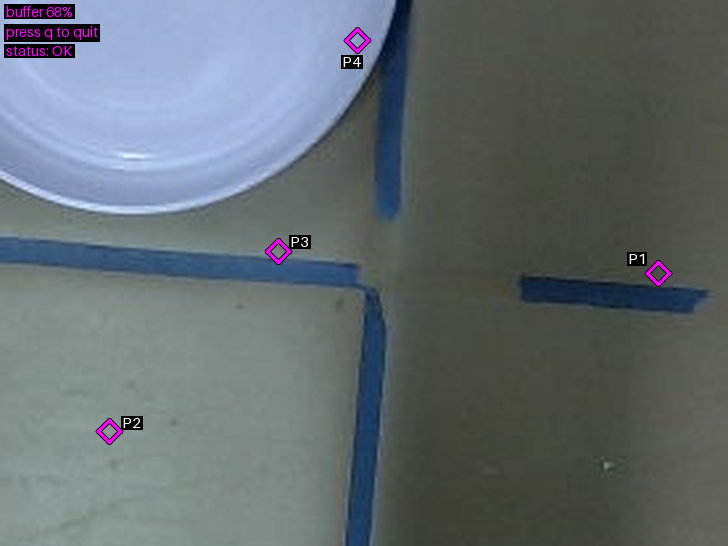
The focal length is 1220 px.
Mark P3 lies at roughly 484 millimeters from the camera.
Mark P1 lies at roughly 487 millimeters from the camera.
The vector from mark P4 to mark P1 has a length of 150 millimeters.
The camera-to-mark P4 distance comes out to 457 millimeters.
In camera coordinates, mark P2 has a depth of 491 millimeters.
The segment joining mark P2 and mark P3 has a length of 100 millimeters.
